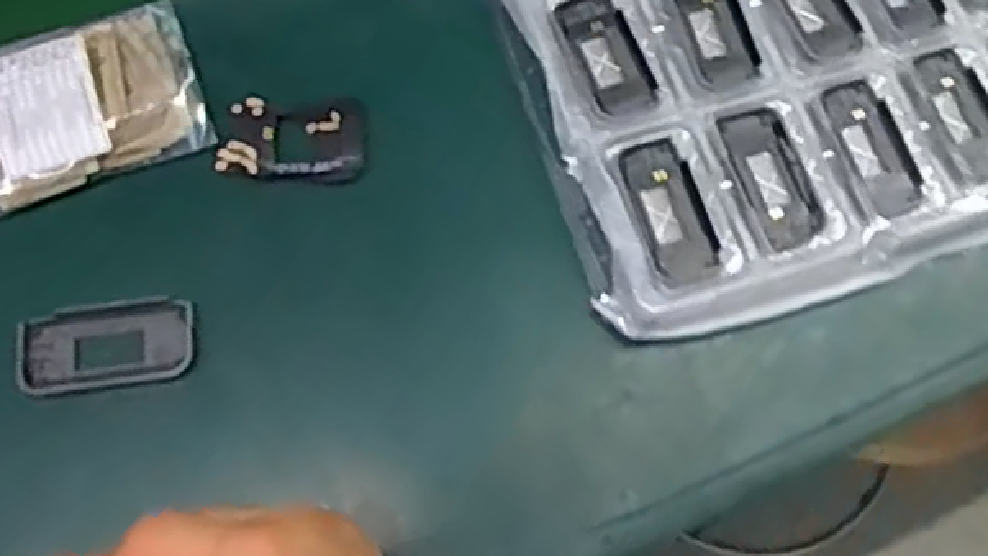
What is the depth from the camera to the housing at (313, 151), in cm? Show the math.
Opposite edges: (217, 147), (366, 151)
Real span parallel to the image plane ≈ 7.7 cm
Span in pixels = √((366 - 217)² + (151 - 147)²) = 149 px
Focal length ≈ 1040 px
Depth = focal length × real span / span in pixels = 1040 × 7.7 / 149 = 53.7 cm
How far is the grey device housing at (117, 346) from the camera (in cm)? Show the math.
Opposite edges: (17, 359), (196, 336)
Real span parallel to the image plane ≈ 8.5 cm
Span in pixels = √((196 - 17)² + (359 - 336)²) = 180 px
Depth = focal length × real span / span in pixels = 1040 × 8.5 / 180 = 49.1 cm
